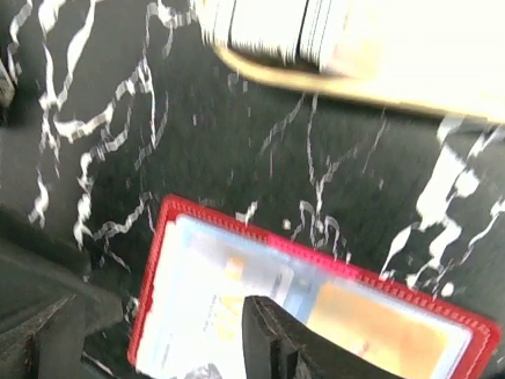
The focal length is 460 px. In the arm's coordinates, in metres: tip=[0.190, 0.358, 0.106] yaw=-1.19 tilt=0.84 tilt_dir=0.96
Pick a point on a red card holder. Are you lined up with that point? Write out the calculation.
Red card holder: pixel (485, 332)
Spot straight below the gripper: (250, 260)
Gap right in the picture: about 0.097 m
Gap up in the picture: about -0.019 m
Picture right, in the arm's axes = (cos(yaw), sin(yaw)) = (cos(-1.19), sin(-1.19)) = (0.372, -0.928)
Picture up, in the arm's axes = (-sin(yaw), cos(yaw)) = (0.928, 0.372)
Move = gap right * picture right + gap up * picture up = 0.097 * (0.372, -0.928) + (-0.019) * (0.928, 0.372) = (0.018, -0.097) m
Goal = tip + move = (0.190, 0.358) + (0.018, -0.097) = (0.208, 0.261) m
Distance to move = sqrt(0.018^2 + (-0.097)^2) = 0.099 m
Lined up (within 0.02 m)? 0.099 >= 0.02, so no
